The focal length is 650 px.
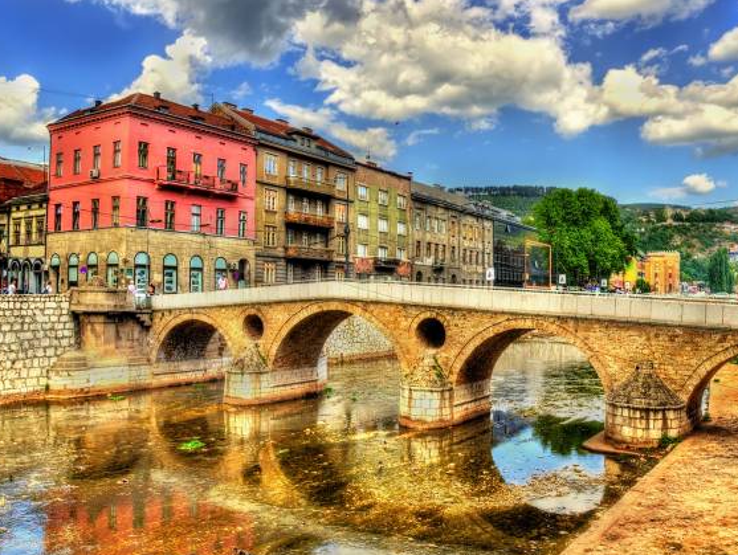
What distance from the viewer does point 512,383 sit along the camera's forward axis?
37.6 meters

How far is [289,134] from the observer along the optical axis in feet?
163

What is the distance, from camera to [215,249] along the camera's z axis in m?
43.7

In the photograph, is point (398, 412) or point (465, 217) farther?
point (465, 217)

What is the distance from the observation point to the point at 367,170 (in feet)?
187

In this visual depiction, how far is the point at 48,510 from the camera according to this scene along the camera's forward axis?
16.7m

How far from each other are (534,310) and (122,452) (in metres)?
15.7

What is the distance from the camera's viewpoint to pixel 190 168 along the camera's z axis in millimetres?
42347

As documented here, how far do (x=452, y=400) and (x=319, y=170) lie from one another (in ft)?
98.0

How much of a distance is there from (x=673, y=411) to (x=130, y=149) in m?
32.5

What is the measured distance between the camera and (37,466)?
21.0 m

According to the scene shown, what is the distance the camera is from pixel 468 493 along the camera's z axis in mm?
17896

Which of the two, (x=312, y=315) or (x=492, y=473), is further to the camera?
(x=312, y=315)

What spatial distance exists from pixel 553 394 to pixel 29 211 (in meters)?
36.9

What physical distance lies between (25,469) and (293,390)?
14.5 meters

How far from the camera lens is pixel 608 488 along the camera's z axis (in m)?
17.7

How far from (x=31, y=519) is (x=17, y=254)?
34545mm

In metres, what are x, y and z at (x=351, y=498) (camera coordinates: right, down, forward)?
(-0.47, 6.00, 17.47)

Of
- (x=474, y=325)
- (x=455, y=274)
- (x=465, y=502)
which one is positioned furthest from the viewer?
(x=455, y=274)

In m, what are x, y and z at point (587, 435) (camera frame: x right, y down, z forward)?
(8.36, 6.03, 24.63)

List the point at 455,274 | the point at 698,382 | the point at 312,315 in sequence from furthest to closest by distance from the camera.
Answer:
the point at 455,274 > the point at 312,315 > the point at 698,382

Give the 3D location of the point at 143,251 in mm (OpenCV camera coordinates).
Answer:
(-13722, -1613, 39401)

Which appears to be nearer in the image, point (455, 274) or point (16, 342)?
point (16, 342)
